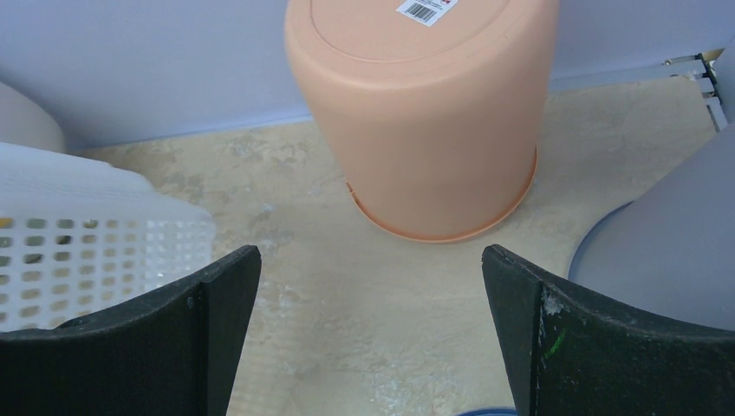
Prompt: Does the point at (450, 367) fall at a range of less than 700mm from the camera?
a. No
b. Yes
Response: b.

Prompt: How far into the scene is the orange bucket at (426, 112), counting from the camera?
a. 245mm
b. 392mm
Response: a.

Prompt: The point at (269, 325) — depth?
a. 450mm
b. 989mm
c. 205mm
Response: a.

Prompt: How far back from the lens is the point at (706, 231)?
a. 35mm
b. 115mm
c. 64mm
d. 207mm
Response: d.

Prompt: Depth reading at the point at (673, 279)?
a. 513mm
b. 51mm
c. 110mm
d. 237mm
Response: d.

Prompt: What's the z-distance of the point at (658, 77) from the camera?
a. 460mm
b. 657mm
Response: a.

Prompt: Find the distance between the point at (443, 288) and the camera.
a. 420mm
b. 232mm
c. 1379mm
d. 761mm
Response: a.

